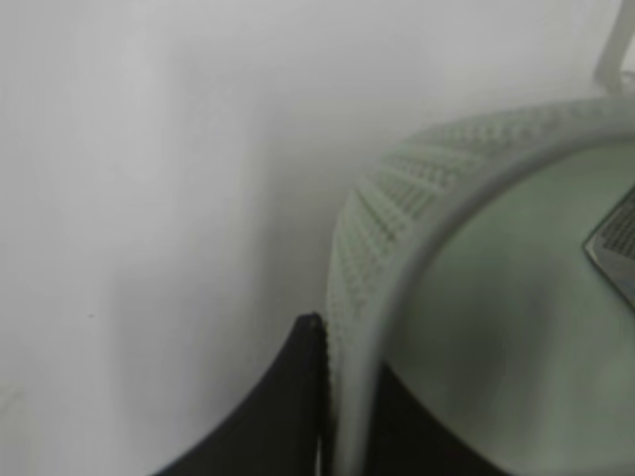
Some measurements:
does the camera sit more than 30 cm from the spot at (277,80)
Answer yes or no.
no
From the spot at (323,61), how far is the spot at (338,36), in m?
0.009 m
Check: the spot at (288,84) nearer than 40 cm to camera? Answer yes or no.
yes
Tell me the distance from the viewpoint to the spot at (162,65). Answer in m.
0.152 m
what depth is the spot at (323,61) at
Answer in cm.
15.5 cm
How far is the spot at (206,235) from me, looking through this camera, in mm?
165 mm
